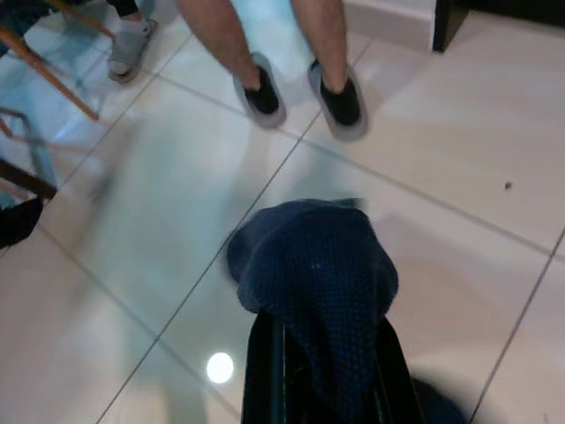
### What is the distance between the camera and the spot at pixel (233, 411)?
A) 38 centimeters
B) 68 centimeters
B)

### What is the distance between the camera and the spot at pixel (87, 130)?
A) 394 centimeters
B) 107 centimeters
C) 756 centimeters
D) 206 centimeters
B)

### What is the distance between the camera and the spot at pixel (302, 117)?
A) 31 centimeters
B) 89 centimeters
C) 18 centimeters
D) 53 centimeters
B)

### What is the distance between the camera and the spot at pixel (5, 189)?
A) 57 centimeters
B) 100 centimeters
B)

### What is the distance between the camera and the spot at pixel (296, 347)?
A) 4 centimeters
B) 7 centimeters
B)

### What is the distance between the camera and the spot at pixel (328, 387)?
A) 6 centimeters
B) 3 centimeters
A)

